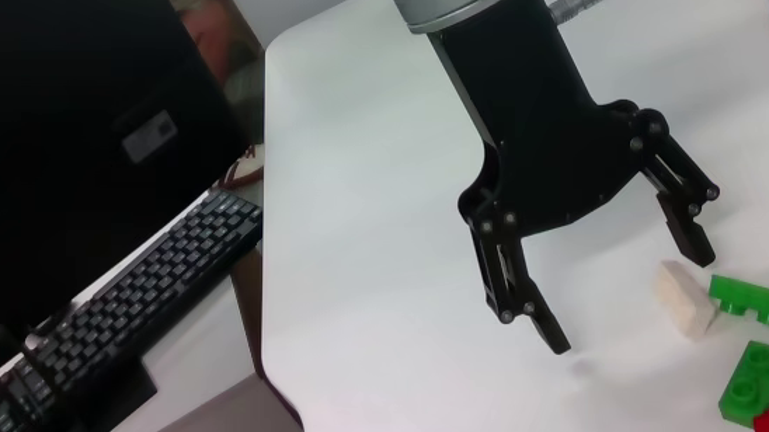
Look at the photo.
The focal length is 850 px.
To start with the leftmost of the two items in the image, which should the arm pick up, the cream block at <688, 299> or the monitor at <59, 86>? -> the monitor
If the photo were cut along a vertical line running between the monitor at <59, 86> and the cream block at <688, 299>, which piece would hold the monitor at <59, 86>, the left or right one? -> left
